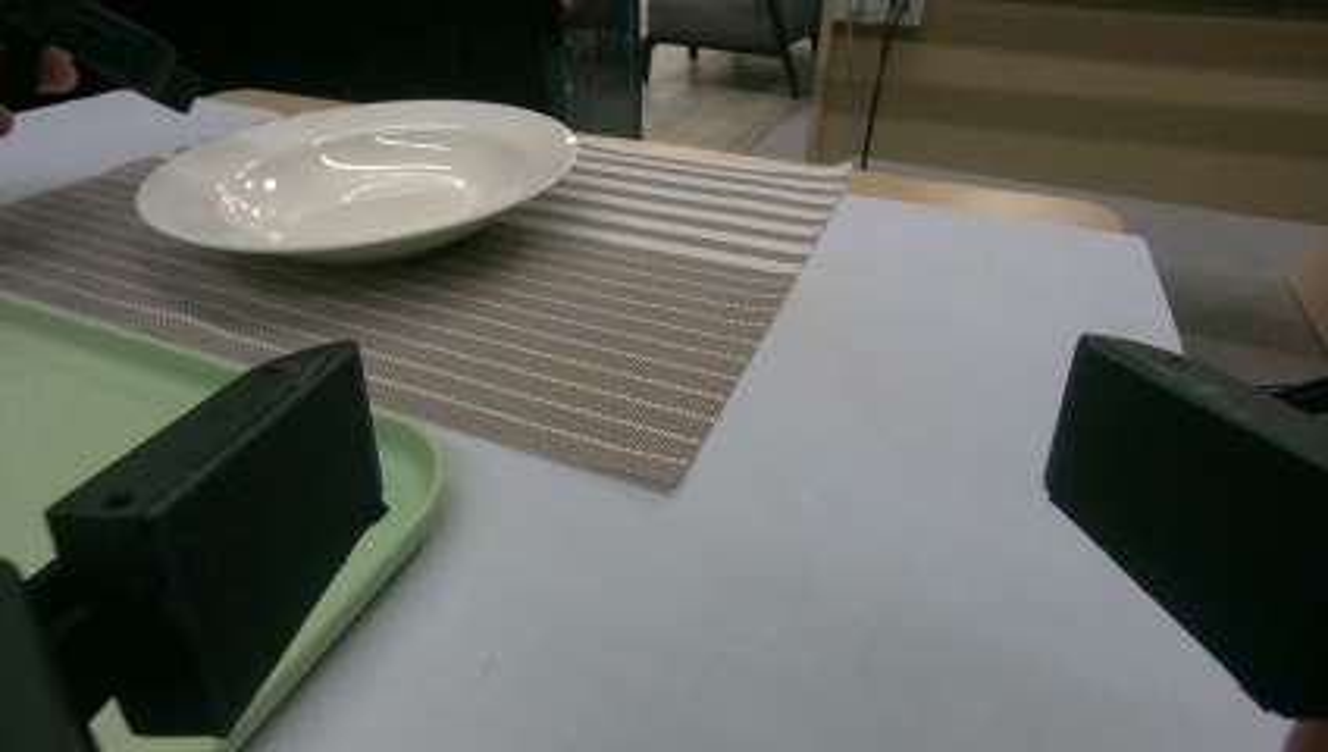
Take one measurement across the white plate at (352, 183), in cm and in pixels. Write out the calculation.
Physical span: about 19.8 cm
Edges: (139, 211), (574, 157)
Span in the image = sqrt((574 - 139)^2 + (211 - 157)^2) = 438 px
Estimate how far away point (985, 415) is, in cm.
23.9
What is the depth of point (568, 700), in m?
0.158
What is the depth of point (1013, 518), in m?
0.201
